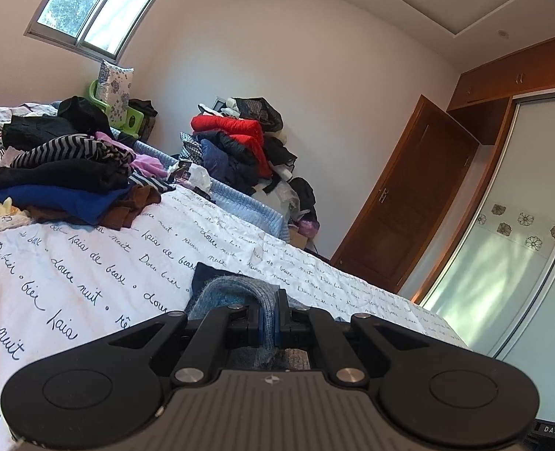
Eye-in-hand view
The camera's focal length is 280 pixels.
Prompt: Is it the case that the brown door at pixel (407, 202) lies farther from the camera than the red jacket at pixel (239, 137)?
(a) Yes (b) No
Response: (a)

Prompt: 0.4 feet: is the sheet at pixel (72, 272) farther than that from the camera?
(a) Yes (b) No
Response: (a)

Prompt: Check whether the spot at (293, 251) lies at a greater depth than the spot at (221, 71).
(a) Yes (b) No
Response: (b)

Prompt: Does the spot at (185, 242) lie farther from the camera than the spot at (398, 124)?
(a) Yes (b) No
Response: (b)

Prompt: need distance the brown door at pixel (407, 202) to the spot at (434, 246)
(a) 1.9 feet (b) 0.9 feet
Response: (a)

